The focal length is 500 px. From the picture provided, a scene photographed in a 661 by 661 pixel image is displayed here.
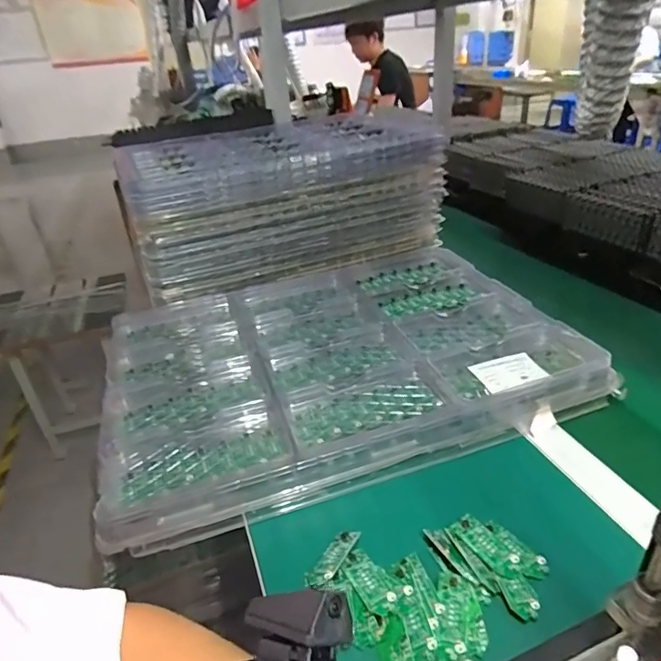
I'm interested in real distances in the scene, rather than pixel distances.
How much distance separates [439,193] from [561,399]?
523 mm

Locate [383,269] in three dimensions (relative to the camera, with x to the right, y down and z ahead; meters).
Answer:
(0.088, -0.102, 0.826)

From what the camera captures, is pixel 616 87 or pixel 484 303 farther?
pixel 616 87

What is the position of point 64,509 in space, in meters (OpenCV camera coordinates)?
(-0.834, 0.560, 1.550)

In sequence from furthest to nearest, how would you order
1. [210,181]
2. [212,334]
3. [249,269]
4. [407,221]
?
[407,221]
[249,269]
[210,181]
[212,334]

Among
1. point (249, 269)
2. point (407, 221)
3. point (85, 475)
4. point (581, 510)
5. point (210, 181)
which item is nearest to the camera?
point (581, 510)

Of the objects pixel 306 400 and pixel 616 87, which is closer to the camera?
pixel 306 400

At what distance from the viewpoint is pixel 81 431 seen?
1637mm

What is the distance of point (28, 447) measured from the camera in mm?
1747

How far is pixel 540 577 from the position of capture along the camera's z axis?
0.389 meters

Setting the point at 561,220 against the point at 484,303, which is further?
the point at 561,220

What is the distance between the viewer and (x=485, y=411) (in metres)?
0.514

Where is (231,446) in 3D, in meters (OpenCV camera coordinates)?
(-0.102, 0.119, 0.508)

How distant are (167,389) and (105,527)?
0.196 meters

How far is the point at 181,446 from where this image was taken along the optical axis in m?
0.513

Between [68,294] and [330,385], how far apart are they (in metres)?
1.412

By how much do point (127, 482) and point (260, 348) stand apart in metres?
0.241

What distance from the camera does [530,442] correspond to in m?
0.519

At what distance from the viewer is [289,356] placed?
2.083 feet

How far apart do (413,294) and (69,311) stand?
3.975ft

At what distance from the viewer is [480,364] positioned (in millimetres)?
586

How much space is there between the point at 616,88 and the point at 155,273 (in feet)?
2.889

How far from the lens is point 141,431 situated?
0.533 metres
